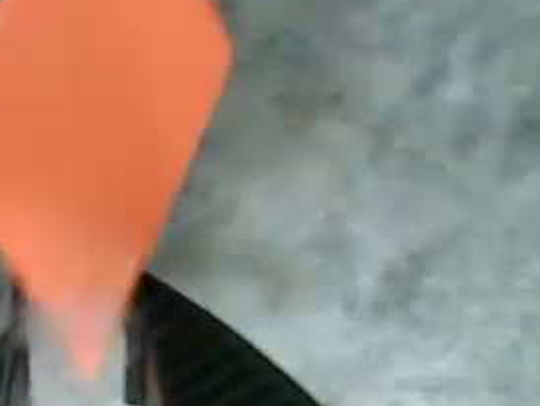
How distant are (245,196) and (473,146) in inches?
1.23

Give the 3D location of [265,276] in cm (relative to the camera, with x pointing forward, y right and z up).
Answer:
(12.9, -0.1, -1.1)

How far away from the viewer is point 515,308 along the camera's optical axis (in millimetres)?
143

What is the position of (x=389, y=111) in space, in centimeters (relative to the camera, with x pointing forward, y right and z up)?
(12.0, 1.5, 1.2)

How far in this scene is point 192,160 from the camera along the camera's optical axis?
0.116 m

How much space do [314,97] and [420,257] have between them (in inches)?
1.25

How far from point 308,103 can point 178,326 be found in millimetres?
33

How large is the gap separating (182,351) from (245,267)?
2.1cm

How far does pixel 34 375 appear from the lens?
0.129 m

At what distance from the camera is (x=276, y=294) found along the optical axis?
0.131 metres

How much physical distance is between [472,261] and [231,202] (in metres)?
0.038

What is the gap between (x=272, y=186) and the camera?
0.398 ft

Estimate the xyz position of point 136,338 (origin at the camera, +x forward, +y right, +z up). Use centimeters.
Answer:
(11.7, -1.7, -1.8)

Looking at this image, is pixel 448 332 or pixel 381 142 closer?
pixel 381 142

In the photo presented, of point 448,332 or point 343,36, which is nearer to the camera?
point 343,36

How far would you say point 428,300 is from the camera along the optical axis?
0.138 metres

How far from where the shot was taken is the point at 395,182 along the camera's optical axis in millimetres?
126

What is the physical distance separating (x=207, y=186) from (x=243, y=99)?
0.52 inches

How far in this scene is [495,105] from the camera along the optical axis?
0.404 feet

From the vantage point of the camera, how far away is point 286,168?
0.395ft
